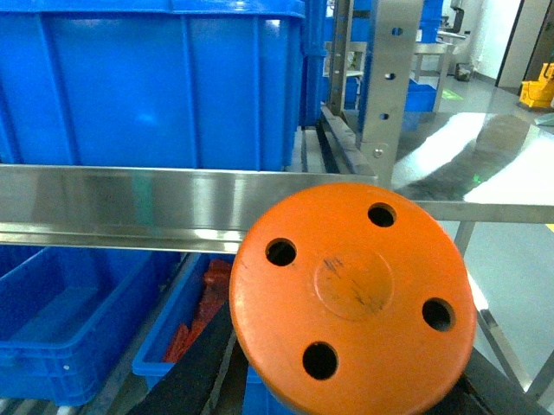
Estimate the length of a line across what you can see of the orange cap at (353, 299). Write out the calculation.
True span: about 4.5 cm
Endpoints: (230, 299), (472, 299)
Apparent span = 472 - 230 = 242 px
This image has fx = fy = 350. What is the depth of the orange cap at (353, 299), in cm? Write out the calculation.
Depth = focal length * true span / apparent span = 350 * 4.5 / 242 = 6.5 cm
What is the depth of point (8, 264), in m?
1.024
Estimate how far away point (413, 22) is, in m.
0.398
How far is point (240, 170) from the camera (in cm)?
34.0
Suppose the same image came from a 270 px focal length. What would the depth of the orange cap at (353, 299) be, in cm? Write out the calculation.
Depth = focal length * true span / apparent span = 270 * 4.5 / 242 = 5.0 cm
